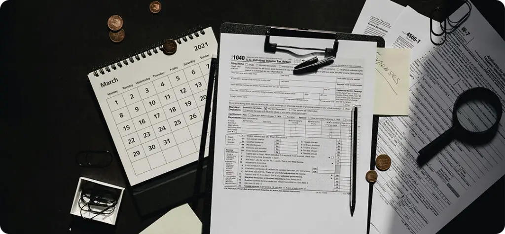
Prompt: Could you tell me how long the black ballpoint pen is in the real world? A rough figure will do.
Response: Approx. 15 cm.

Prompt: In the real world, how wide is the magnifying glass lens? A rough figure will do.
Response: Approx. 6 cm.

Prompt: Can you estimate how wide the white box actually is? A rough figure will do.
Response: Approx. 6 cm.

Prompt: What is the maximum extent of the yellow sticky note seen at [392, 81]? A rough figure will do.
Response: Approx. 9 cm.

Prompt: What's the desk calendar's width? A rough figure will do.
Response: Approx. 18 cm.

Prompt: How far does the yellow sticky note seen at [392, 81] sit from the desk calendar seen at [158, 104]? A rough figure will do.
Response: Approx. 32 cm.

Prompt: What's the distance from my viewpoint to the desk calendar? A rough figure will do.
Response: Approx. 85 cm.

